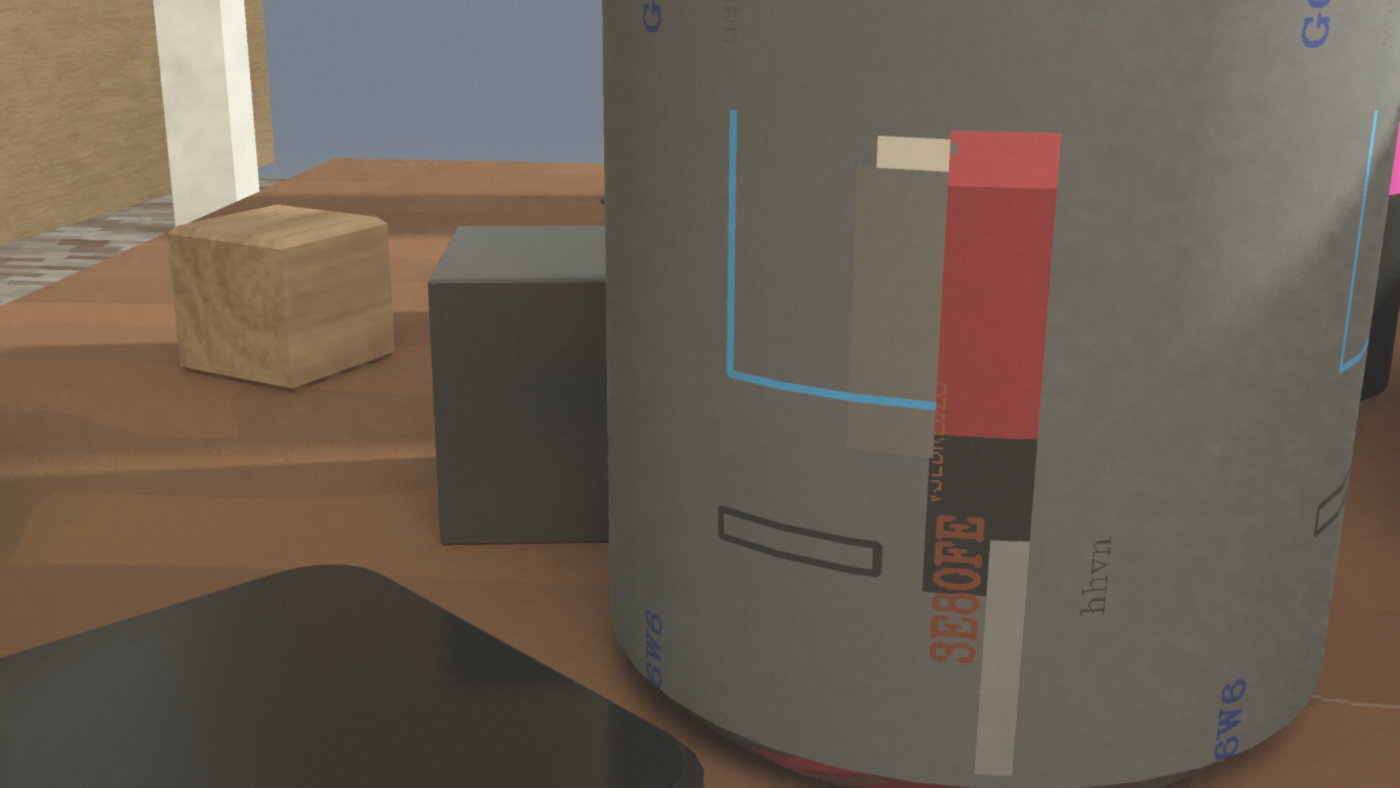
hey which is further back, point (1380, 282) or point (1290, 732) Point (1380, 282).
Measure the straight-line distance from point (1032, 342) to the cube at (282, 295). About 18.5 cm.
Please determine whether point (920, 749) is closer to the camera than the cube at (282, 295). Yep.
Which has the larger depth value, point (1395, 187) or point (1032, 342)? Point (1395, 187).
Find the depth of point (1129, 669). About 14.5 cm.
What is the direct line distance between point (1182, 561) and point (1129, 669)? About 1.2 cm.
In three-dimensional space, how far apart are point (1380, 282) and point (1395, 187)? About 1.8 cm.
